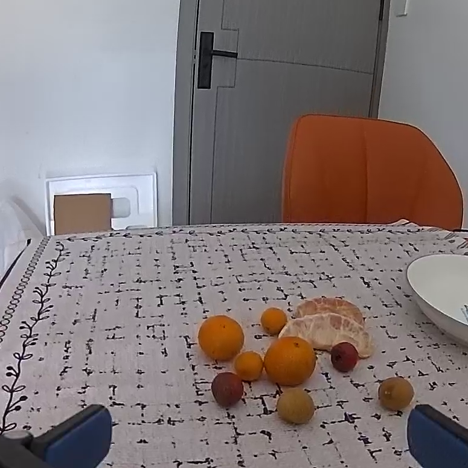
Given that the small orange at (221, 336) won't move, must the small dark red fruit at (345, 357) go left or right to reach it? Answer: Left
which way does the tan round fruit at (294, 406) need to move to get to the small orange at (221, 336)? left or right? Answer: Left
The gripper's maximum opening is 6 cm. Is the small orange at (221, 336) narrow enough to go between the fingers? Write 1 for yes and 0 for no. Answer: 1
